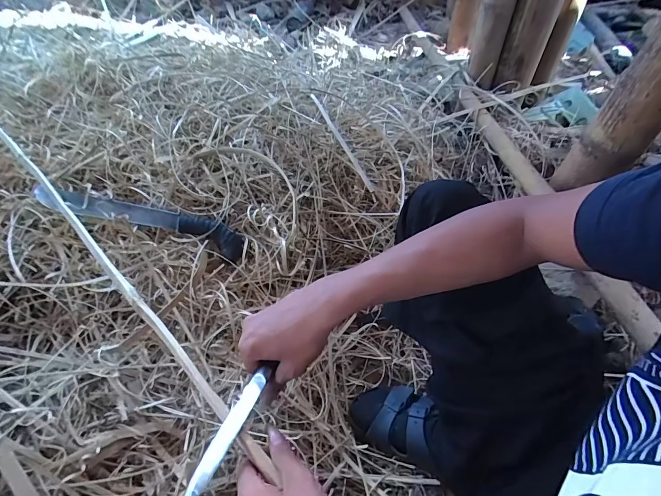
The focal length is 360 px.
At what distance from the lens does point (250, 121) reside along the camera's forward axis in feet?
2.486

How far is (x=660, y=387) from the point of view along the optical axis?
233mm

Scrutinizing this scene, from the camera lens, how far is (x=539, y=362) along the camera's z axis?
0.389m

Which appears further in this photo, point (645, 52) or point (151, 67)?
point (151, 67)

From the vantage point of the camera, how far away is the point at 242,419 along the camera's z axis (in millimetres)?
345

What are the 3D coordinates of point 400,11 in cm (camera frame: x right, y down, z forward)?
(27.2, -92.2, 141.2)

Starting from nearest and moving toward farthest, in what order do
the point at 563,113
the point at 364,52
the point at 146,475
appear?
the point at 146,475 → the point at 563,113 → the point at 364,52

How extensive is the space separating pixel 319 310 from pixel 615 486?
0.238m

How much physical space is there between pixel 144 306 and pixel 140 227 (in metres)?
0.289

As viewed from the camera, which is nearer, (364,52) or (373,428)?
(373,428)

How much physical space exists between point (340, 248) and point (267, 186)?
0.623 ft

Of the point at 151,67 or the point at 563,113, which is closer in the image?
the point at 151,67

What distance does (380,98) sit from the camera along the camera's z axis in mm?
909

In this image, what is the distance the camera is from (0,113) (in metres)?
0.694

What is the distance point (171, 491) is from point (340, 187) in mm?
589

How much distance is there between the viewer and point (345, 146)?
0.768 metres

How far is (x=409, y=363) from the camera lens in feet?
2.141

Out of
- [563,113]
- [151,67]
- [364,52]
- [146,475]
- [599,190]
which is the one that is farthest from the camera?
[364,52]

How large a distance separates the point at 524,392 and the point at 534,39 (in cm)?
92.9

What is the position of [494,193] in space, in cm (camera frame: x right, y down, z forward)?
(38.9, -13.0, 86.4)

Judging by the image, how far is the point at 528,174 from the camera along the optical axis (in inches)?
28.72

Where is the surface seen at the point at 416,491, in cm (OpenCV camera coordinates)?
(13.1, 37.0, 55.2)

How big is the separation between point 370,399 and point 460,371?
0.856 feet
